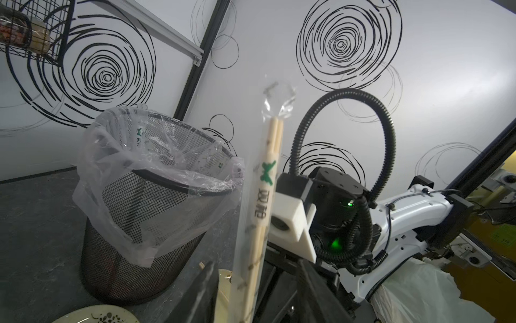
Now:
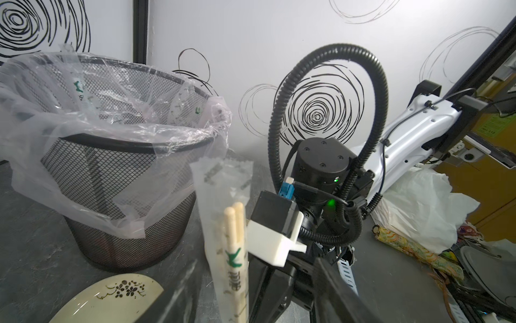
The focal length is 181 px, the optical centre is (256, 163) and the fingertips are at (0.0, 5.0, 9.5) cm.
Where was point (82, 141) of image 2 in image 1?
[140, 174]
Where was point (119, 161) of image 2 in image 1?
[159, 193]
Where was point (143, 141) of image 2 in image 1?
[182, 183]
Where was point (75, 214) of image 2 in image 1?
[105, 229]
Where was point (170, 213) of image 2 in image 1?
[177, 250]
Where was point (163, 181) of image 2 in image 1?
[183, 217]
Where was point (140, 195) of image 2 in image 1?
[162, 225]
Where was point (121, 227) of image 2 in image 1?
[137, 250]
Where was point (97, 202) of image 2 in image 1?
[126, 224]
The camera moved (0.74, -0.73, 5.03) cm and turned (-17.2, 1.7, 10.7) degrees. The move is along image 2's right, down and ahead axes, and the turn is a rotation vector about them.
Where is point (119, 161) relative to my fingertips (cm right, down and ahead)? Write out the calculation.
Same point in image 1: (159, 193)
Lens distortion: small
Without the rotation = (159, 193) rotated by (17.2, -1.7, -10.7) degrees = (156, 157)
Parallax in x = 156 - 119 = 37 px
Pixels from centre = 156 - 256 = -100 px
Depth = (focal length × move right - pixels from centre × move ahead) / parallax = (181 × 0.74 - (-100) × 5.03) / 37 = (133.94 - (-503)) / 37 = 636.94 / 37 = 17.2 cm
Right of the camera = (x - centre x) × depth / focal length = (119 - 256) × 17.2 / 181 = -13.0 cm
Down from the camera = (y - centre y) × depth / focal length = (161 - 163) × 17.2 / 181 = -0.2 cm
From the fingertips = (right, down, depth) - fingertips = (-13.0, -0.2, 17.2) - (0.0, 5.0, 9.5) = (-13.0, -5.2, 7.7) cm
Would the fingertips close on that exact spot? no
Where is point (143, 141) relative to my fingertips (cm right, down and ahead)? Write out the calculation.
Same point in image 1: (182, 183)
Lens distortion: small
Without the rotation = (182, 183) rotated by (17.2, -1.7, -10.7) degrees = (176, 143)
Parallax in x = 176 - 143 = 33 px
Pixels from centre = 176 - 256 = -80 px
Depth = (focal length × move right - pixels from centre × move ahead) / parallax = (181 × 0.74 - (-80) × 5.03) / 33 = (133.94 - (-402.4)) / 33 = 536.34 / 33 = 16.3 cm
Right of the camera ≈ -10.3 cm
Down from the camera ≈ -1.8 cm
From the fingertips = (right, down, depth) - fingertips = (-10.3, -1.8, 16.3) - (0.0, 5.0, 9.5) = (-10.3, -6.8, 6.8) cm
Would the fingertips close on that exact spot? no
